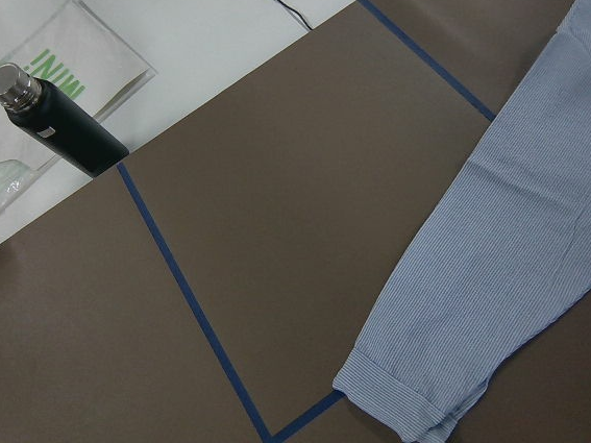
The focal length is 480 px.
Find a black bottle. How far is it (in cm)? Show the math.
Pixel: (37, 106)
Opposite edges: (37, 139), (70, 100)
Span in the image = sqrt((70 - 37)^2 + (139 - 100)^2) = 51 px
Actual span ≈ 6.4 cm
Depth = focal length * actual span / span in the image = 480 * 6.4 / 51 = 60.2 cm
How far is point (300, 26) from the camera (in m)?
0.809
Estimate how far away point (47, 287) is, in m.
0.592
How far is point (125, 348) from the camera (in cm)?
54.1
